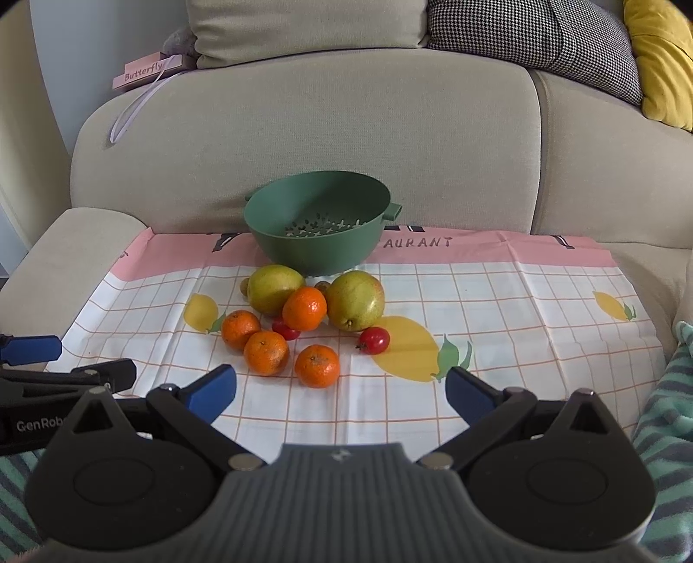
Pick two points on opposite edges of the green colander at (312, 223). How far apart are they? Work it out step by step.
True span ≈ 17.3 cm
Endpoints: (255, 238), (395, 203)
Span in pixels = sqrt((395 - 255)^2 + (238 - 203)^2) = 144 px
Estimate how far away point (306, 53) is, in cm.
43.5
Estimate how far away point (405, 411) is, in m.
0.289
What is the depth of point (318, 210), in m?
0.507
